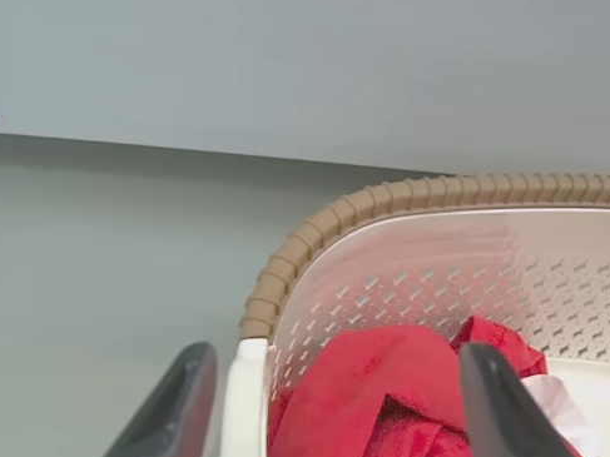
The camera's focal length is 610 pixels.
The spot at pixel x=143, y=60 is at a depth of 11.3 inches.
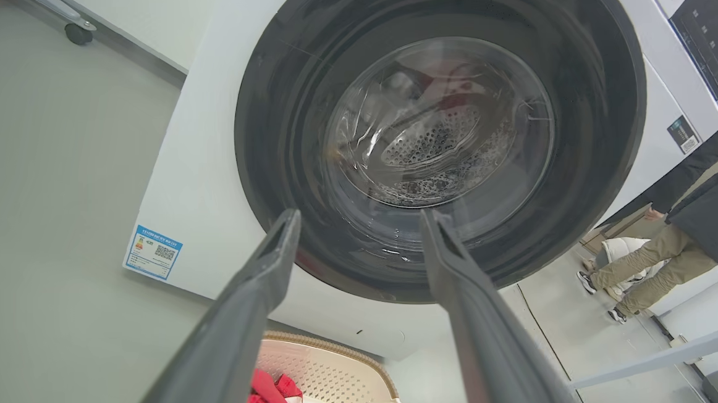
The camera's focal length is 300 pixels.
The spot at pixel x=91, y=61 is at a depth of 30.6 inches.
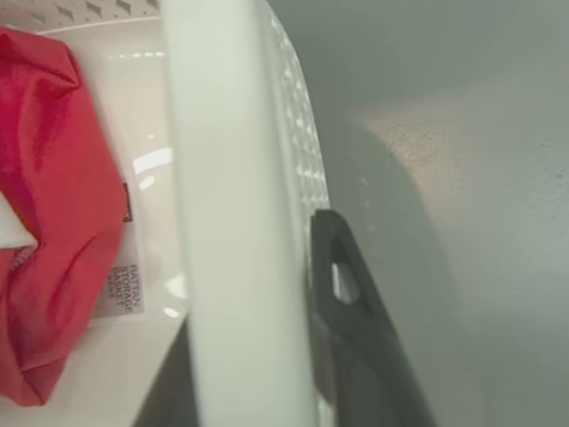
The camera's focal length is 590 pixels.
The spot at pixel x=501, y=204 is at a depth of 8.8 inches.
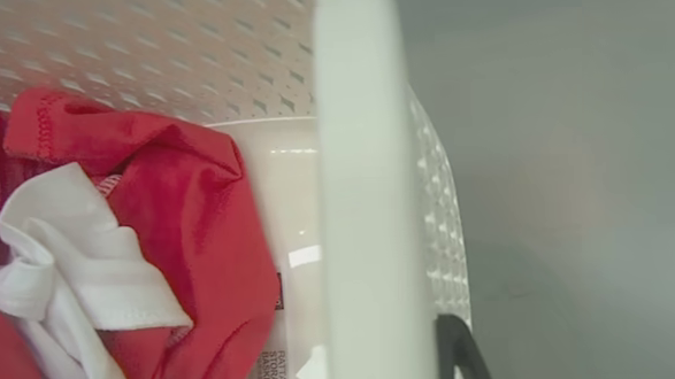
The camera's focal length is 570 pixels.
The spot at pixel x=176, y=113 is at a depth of 9.9 inches.
